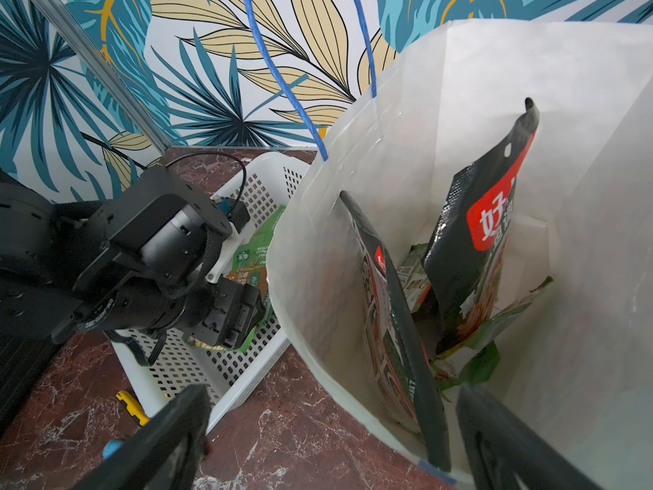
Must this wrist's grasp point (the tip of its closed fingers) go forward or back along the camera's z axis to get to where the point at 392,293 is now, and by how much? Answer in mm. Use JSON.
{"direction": "forward", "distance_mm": 54}

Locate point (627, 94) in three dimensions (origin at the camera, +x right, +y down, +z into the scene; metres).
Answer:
(0.235, -0.109, 0.208)

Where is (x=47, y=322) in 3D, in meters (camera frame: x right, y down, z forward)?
(-0.175, 0.045, 0.176)

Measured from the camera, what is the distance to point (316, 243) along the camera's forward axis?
215mm

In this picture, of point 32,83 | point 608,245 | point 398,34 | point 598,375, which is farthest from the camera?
point 32,83

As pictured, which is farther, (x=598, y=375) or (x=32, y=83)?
(x=32, y=83)

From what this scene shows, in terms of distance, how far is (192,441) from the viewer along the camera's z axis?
8.9cm

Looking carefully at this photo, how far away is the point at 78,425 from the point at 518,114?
0.695 metres

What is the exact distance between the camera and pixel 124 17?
562 mm

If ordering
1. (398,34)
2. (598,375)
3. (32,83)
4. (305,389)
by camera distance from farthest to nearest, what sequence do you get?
(32,83) > (398,34) > (305,389) > (598,375)

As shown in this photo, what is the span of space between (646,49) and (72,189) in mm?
951

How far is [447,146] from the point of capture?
0.337 meters

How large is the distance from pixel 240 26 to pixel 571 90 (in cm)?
52.8

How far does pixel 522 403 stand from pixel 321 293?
0.182 meters

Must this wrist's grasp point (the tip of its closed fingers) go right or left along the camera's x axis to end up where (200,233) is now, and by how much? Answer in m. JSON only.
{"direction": "left", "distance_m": 0.095}

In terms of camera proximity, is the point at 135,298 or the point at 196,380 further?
the point at 196,380

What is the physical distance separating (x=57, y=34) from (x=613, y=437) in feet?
3.248

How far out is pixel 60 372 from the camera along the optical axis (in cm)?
48.1

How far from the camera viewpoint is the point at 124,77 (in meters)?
0.687

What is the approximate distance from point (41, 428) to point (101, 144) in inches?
22.87

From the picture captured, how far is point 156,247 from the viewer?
197mm

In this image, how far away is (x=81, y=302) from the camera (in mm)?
182

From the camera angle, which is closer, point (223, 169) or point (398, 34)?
point (398, 34)

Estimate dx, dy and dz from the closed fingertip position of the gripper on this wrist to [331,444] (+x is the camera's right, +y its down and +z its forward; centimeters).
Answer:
(0.4, 17.7, 24.1)

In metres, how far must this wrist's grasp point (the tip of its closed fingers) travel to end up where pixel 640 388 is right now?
0.131

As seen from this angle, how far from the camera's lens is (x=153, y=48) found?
23.57 inches

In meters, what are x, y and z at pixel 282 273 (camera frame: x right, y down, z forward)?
(-0.027, 0.016, 0.168)
